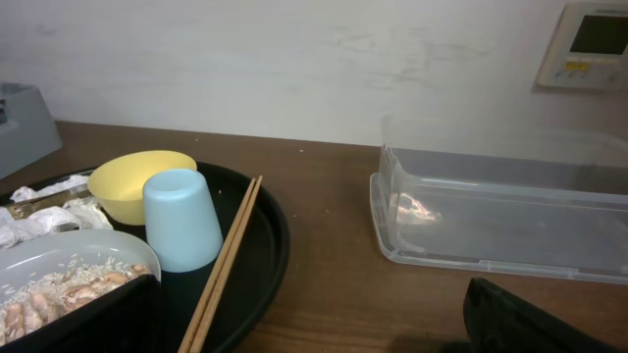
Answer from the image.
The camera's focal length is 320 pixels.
To wedge a folded napkin into the gap between the wooden chopstick at column 217, row 268 and the food at column 53, row 295, which side of the wooden chopstick at column 217, row 268 should it go against, from the camera's view: left or right?
(A) right
(B) left
B
Would it be a mistake to describe the blue cup at column 183, row 235 as being to the right of the food at column 53, row 295 in this photo?
(A) no
(B) yes
A
From the viewpoint of someone looking back toward the camera, is the blue cup at column 183, row 235 on their right or left?
(A) left
(B) right
B
Suppose the image is mirrored top-to-bottom; is the food at column 53, row 295 then positioned lower in it than the blue cup at column 183, row 235?
(A) yes
(B) no
B
If this photo were rotated a quarter turn clockwise, which part would the wooden chopstick at column 217, row 268 end up in, bottom or top?
(A) top
(B) bottom
A
